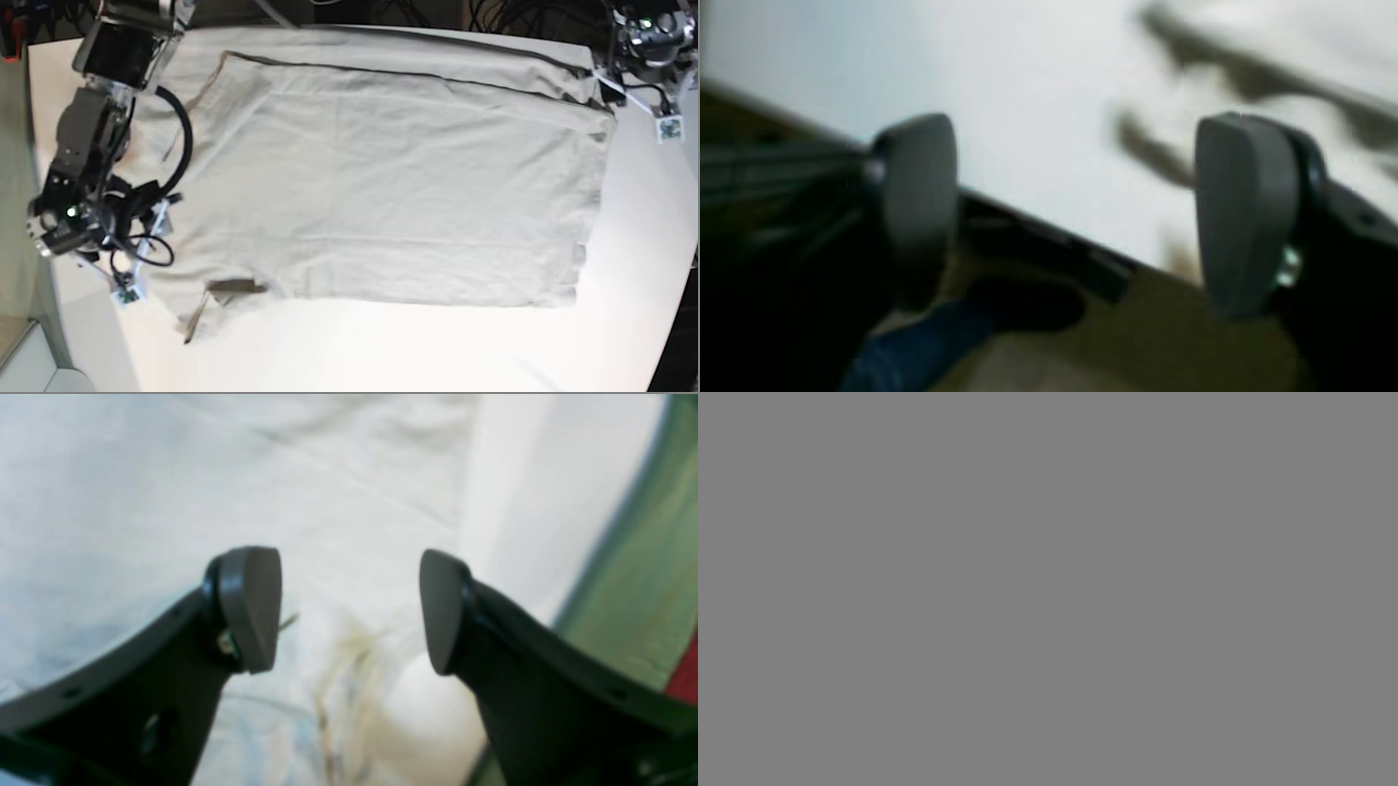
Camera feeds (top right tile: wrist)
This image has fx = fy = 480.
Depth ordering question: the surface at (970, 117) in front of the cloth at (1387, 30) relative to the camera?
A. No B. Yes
A
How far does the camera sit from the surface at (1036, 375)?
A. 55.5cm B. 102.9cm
B
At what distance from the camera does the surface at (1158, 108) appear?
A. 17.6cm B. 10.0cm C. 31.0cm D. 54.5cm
A
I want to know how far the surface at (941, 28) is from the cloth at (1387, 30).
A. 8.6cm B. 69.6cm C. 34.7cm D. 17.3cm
D
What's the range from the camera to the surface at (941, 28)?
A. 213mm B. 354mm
A
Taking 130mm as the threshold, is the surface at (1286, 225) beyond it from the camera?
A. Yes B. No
B
